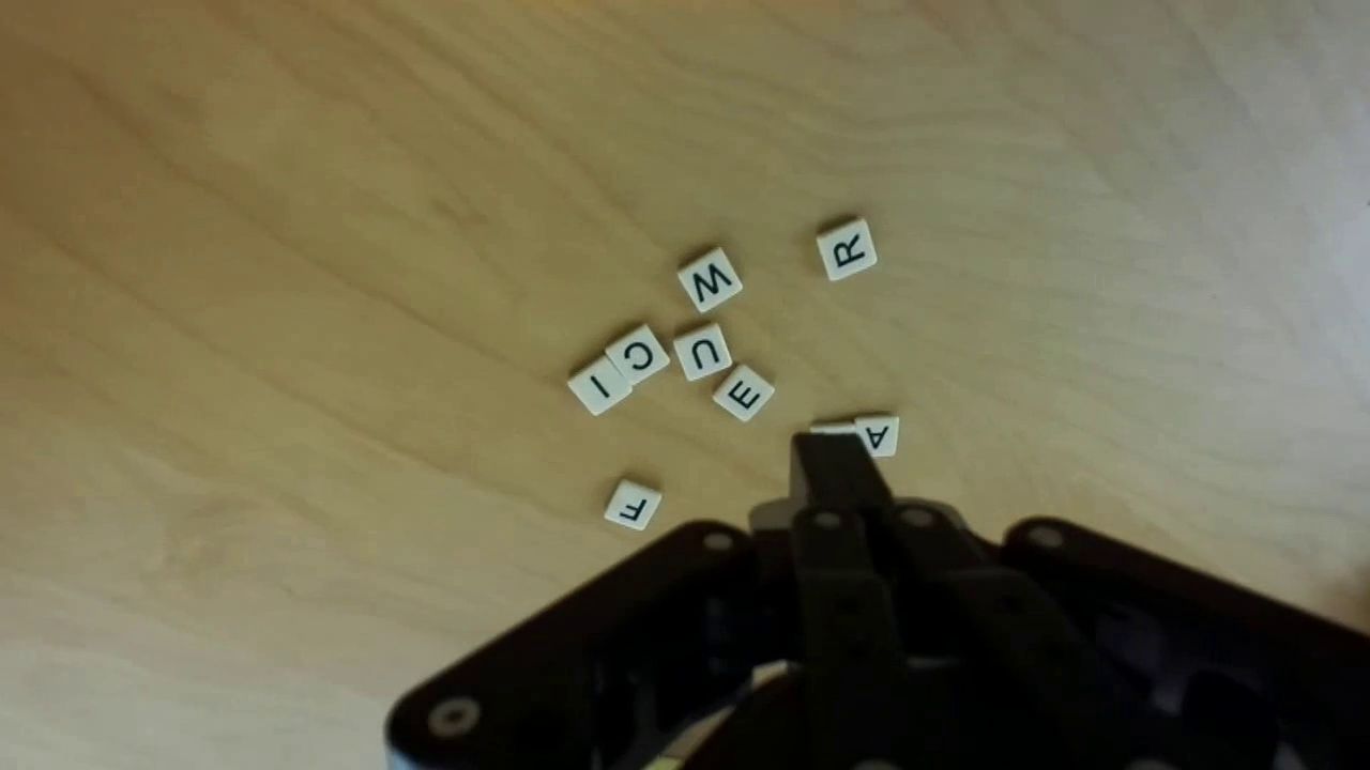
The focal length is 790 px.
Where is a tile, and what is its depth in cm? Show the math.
Position in the image: (843, 244)
Edge pixels: (822, 259), (871, 240)
Span in pixels = sqrt((871 - 822)^2 + (259 - 240)^2) = 53 px
True span: about 1.9 cm
Depth = focal length * true span / span in pixels = 790 * 1.9 / 53 = 28.3 cm
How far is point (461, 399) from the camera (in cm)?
30.1
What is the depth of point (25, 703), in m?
0.34
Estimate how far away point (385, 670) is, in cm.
34.8
